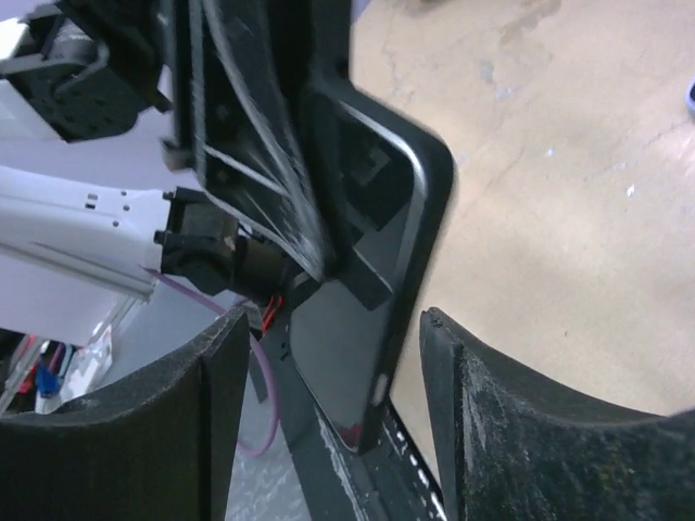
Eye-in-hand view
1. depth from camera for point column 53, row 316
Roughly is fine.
91 centimetres
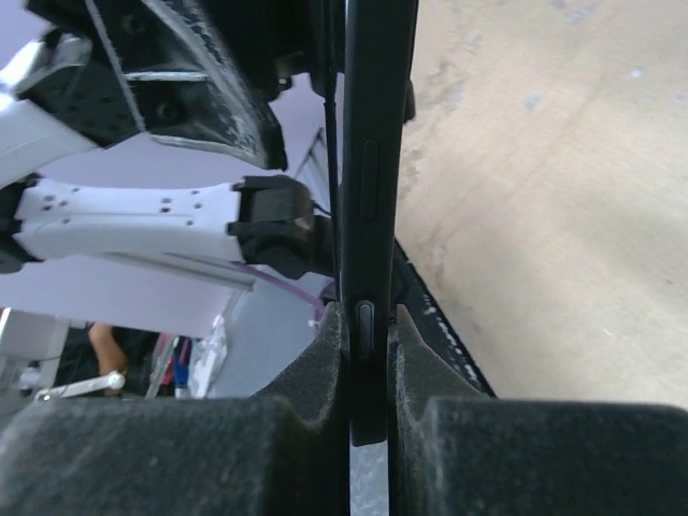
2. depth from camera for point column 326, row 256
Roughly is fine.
49 centimetres
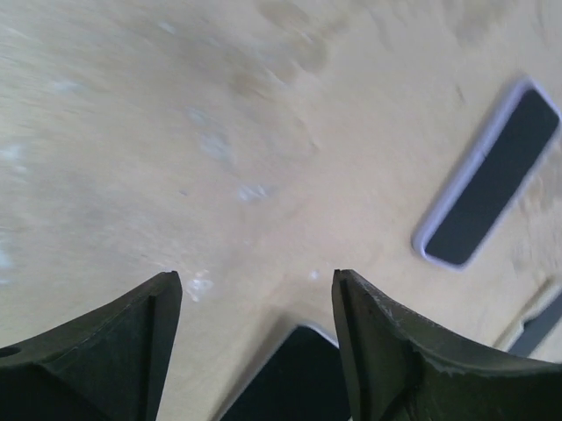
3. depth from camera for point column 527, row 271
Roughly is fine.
41 centimetres
